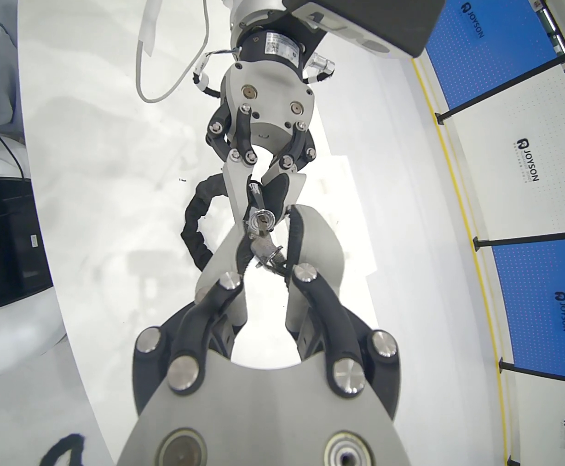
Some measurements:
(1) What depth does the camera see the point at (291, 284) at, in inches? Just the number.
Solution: 3.5
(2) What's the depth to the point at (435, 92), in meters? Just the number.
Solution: 2.306
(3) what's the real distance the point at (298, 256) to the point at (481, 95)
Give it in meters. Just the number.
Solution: 3.043
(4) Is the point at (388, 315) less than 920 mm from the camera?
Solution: no
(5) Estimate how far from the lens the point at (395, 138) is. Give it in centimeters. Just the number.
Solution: 183.8
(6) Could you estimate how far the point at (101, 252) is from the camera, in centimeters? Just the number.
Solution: 31.5
